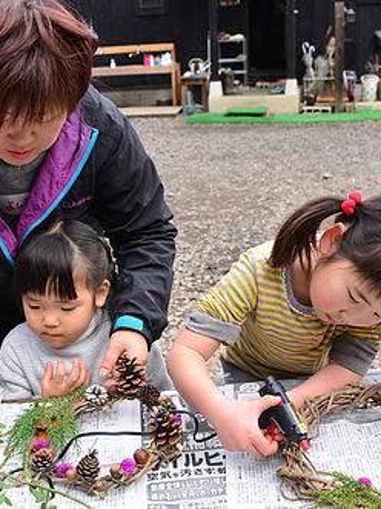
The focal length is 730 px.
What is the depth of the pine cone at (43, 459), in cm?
132.4
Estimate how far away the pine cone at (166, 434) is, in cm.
138.5
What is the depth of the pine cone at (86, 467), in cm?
128.5
